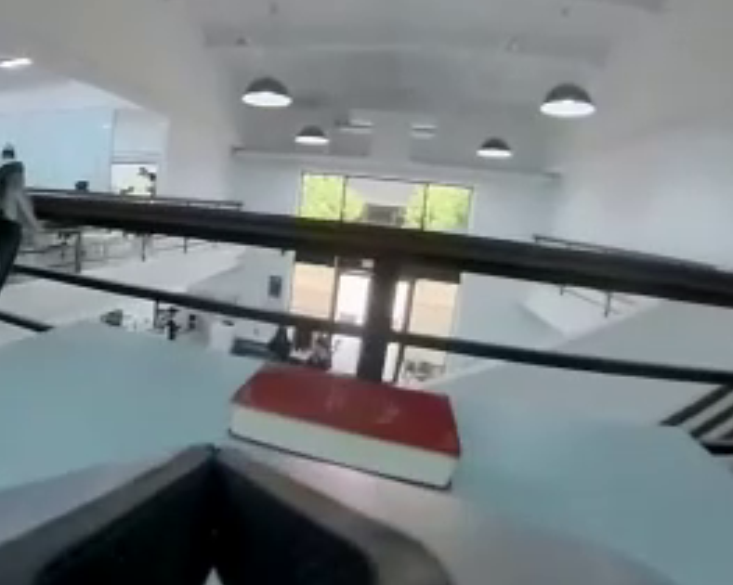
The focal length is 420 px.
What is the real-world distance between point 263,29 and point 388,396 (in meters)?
5.884

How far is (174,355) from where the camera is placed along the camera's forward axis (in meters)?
0.738

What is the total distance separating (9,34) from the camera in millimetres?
2430

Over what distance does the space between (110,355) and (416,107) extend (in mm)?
6453

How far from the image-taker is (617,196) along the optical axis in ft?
17.527

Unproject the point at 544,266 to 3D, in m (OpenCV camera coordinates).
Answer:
(0.391, -0.052, 0.945)

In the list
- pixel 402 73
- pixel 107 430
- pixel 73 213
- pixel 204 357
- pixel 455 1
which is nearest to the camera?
pixel 107 430

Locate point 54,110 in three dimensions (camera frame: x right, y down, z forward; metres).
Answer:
(-4.150, -2.527, 4.333)

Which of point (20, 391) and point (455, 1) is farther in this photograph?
point (455, 1)

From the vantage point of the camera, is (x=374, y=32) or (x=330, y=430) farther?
(x=374, y=32)

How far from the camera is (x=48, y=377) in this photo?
1.718 feet

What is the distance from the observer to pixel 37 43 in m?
2.747

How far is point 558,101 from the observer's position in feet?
14.235

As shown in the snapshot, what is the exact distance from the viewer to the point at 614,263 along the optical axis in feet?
3.109

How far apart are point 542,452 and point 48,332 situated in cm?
89.9

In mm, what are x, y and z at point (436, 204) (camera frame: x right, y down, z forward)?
(1077, -1299, 6465)

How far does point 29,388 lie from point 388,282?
738 millimetres

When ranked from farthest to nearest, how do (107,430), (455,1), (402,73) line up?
(402,73) > (455,1) > (107,430)

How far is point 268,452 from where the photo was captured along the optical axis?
503mm

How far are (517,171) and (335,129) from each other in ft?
9.258

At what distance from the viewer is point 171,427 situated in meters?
0.500

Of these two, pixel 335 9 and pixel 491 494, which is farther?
pixel 335 9

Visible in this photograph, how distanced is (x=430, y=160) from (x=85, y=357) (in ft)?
20.706
